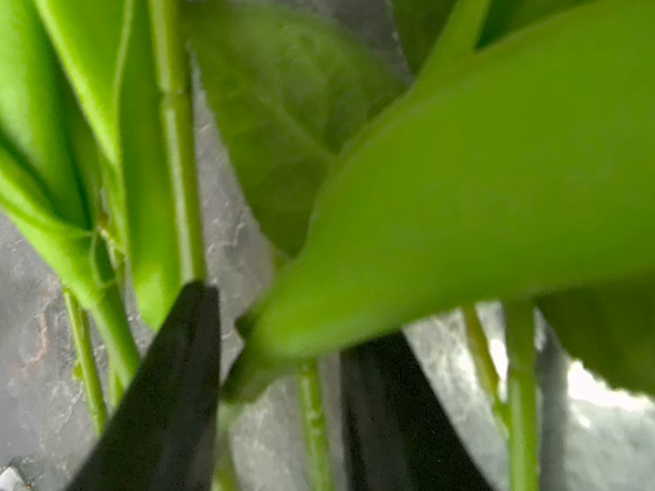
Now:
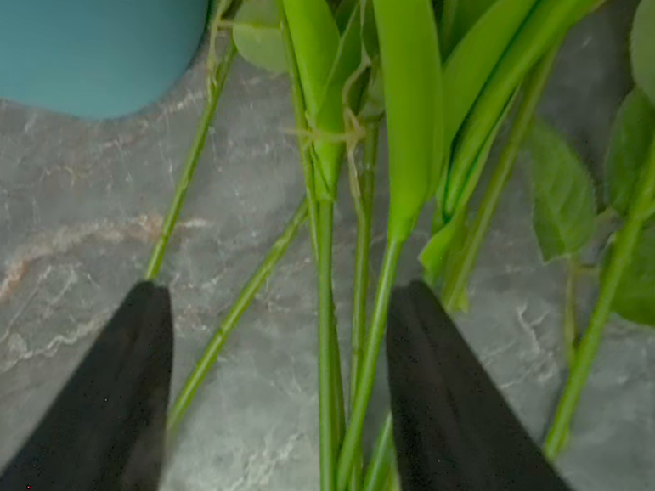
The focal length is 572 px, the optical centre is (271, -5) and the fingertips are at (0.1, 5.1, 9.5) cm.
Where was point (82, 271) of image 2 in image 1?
[68, 316]
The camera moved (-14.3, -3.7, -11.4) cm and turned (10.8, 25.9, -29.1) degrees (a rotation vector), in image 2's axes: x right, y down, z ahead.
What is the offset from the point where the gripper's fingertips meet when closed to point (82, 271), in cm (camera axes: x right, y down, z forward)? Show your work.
In image 1: (68, 316)
Lens distortion: small
With the camera's turn undone = (68, 316) rotated by (-10.8, -25.9, 29.1) degrees = (-668, 346)
Disparity in x = -668 − 82 = -750 px
Pixels from centre = -668 − 271 = -939 px
Depth = (focal length × move right − pixels from centre × move ahead) / disparity = (572 × (-14.3) − (-939) × (-11.4)) / (-750) = (-8179.6 − 10704.6) / (-750) = -18884.2 / (-750) = 25.2 cm
Right of the camera ≈ -8.3 cm
Down from the camera ≈ 11.4 cm
Offset = (right, down, depth) − fingertips = (-8.3, 11.4, 25.2) − (0.1, 5.1, 9.5) = (-8.4, 6.3, 15.7) cm
Between the fingers? no
